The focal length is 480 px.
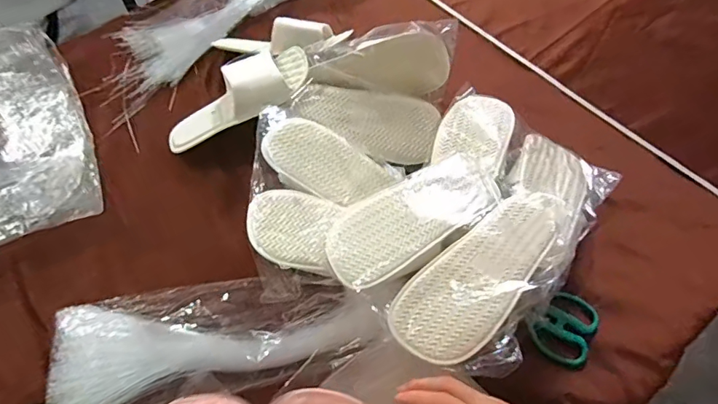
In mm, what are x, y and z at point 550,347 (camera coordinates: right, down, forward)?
(229, 174, 569)

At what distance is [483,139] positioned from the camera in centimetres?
65.8

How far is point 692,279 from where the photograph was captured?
628 mm

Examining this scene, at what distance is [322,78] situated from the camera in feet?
2.263

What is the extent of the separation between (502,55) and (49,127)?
73.1 centimetres

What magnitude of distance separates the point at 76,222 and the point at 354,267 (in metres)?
0.398

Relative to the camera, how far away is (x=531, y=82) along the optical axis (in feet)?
2.577

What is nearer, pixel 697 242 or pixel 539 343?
pixel 539 343

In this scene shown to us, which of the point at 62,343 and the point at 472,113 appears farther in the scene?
the point at 472,113

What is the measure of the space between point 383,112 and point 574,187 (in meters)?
0.282

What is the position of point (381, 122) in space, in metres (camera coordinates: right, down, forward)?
(0.033, -0.116, 0.691)

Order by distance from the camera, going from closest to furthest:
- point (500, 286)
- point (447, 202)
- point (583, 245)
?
point (500, 286) < point (447, 202) < point (583, 245)

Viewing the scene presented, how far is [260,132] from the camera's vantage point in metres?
0.621

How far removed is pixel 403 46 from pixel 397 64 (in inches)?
1.06

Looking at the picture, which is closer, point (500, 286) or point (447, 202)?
point (500, 286)

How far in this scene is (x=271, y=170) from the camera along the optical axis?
60.4 centimetres

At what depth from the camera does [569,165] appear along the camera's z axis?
0.659 m

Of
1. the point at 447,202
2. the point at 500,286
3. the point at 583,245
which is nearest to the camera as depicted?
the point at 500,286

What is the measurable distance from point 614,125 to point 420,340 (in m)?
0.496

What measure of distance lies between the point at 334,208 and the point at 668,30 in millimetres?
748

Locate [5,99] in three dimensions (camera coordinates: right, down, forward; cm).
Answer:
(-55.5, -16.1, 74.7)

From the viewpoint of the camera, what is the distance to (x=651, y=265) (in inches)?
24.95

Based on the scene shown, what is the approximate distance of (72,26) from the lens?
0.965 meters
